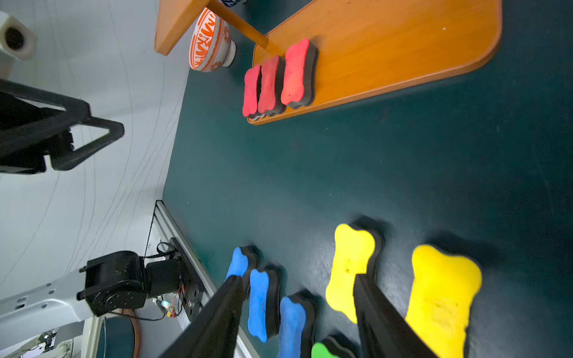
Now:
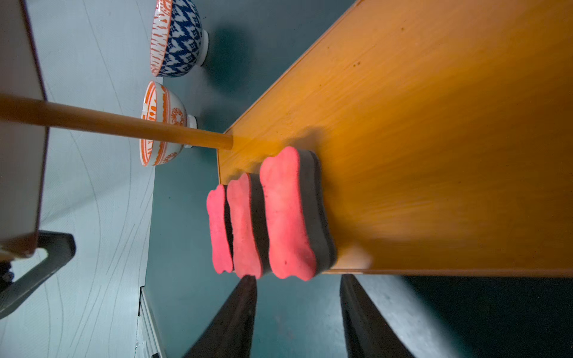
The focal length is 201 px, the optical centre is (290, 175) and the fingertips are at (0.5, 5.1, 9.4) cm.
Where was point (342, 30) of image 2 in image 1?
out of view
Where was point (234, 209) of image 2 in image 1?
[265, 76]
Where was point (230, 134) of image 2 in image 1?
[267, 37]
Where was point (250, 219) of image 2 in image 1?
[274, 78]
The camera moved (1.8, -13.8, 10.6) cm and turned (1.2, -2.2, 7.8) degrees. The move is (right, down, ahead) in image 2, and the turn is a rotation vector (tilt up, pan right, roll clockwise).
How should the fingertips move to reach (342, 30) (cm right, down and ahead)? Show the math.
Same point in image 1: out of view, so can't triangulate
Estimated depth ~ 12.7 cm
Right of the camera ~ 3.3 cm
Down from the camera ~ -8.6 cm
From the fingertips = (right, down, depth) - fingertips = (3.3, -8.6, 12.7) - (0.5, 5.1, 9.4) = (2.8, -13.7, 3.3) cm
Between the fingers? no
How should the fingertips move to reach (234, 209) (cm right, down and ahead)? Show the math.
Same point in image 1: (265, 76)
Lens distortion: small, but non-square pixels can throw off triangulation
Estimated depth ~ 14.8 cm
Right of the camera ~ -4.1 cm
Down from the camera ~ 2.3 cm
From the fingertips = (right, down, depth) - fingertips = (-4.1, 2.3, 14.8) - (0.5, 5.1, 9.4) = (-4.6, -2.8, 5.4) cm
Between the fingers? no
